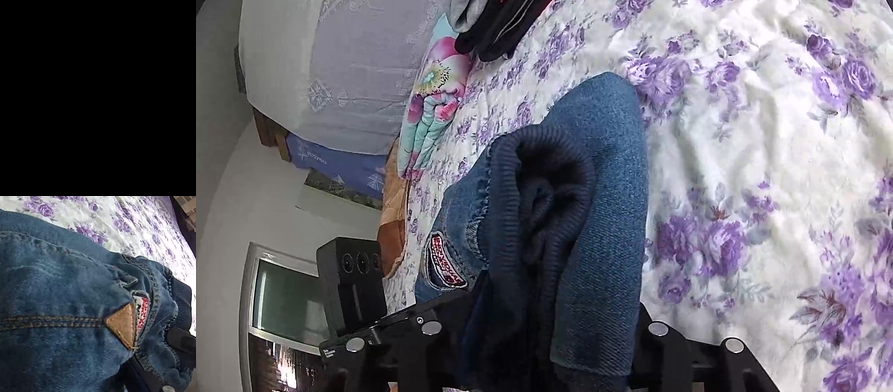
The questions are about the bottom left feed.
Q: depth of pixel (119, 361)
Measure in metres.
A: 0.085
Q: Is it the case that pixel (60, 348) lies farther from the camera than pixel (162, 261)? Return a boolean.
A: false
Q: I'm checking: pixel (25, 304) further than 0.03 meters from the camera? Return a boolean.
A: true
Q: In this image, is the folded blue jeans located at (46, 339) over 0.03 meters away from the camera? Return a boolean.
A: true
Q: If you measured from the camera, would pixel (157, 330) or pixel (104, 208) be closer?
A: pixel (157, 330)
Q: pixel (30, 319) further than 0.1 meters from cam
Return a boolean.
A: false
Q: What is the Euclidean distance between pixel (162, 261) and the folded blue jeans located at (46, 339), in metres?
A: 0.362
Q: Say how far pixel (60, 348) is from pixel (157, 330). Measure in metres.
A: 0.091
